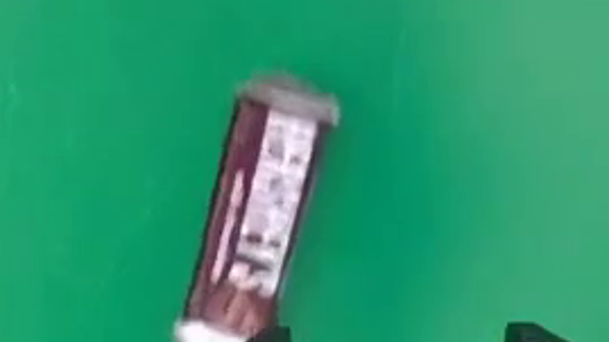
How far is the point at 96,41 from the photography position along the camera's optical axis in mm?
225

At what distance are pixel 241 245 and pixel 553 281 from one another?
0.093 meters

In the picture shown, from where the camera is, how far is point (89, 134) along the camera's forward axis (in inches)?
8.93

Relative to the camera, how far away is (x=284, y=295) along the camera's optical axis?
0.224m

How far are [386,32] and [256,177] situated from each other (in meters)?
0.056

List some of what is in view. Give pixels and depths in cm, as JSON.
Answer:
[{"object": "lone dark brown mini bar", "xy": [254, 218], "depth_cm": 21.5}]

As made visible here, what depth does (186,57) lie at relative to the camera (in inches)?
8.75

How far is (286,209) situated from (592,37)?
9.9 cm

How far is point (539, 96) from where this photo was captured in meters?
0.213

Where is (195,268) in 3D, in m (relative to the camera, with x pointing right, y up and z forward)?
(-0.032, -0.029, 0.221)

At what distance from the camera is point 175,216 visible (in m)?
0.226

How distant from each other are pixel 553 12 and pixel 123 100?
0.417 ft

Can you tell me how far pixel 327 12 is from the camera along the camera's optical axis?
21.7 cm

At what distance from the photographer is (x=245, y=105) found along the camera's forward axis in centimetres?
21.5

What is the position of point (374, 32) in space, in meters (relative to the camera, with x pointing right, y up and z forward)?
(0.020, 0.039, 0.216)
